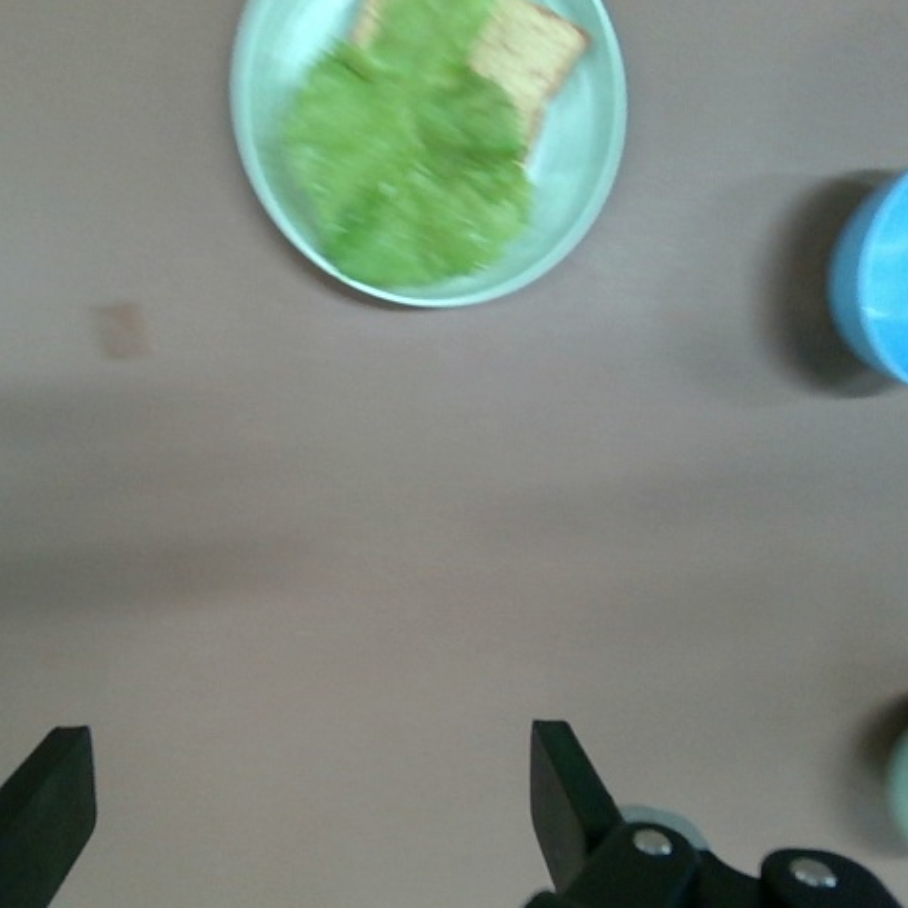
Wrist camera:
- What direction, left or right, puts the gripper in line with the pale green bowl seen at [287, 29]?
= left
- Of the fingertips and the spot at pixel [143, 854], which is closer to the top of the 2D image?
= the fingertips
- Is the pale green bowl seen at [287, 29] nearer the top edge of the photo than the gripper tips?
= yes
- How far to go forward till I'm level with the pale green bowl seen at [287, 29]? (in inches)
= 9.0
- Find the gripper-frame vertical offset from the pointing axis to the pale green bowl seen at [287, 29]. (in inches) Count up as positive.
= 10.2
